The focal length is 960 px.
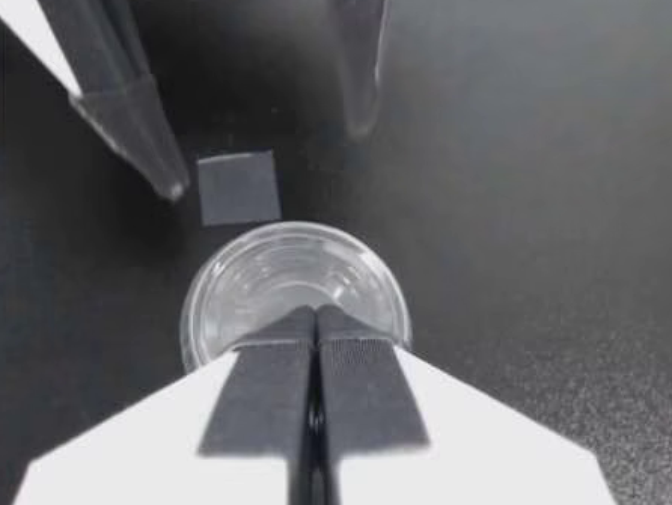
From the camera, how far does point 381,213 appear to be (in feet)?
0.732

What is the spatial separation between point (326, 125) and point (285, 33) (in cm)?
2.7

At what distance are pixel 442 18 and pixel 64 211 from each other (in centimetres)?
10.5

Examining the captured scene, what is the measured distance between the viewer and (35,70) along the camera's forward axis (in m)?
0.226

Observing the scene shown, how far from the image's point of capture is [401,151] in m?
0.230

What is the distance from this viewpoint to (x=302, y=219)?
220mm

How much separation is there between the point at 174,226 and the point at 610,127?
0.110 meters

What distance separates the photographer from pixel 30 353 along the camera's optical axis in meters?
0.202

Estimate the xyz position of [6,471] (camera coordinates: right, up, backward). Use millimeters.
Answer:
(-67, -44, -193)

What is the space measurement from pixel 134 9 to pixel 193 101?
0.029 meters

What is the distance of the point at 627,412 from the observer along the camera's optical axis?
21.2cm

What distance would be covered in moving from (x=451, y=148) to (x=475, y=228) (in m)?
0.021

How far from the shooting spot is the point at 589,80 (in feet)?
0.800

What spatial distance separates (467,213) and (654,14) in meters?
0.079

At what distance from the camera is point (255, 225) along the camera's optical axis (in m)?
0.218

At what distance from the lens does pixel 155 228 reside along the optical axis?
0.215 meters

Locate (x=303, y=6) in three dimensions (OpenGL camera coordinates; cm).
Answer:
(-0.8, 6.1, -24.2)

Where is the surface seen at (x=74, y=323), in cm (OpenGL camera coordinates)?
(-5.6, -1.5, -20.6)
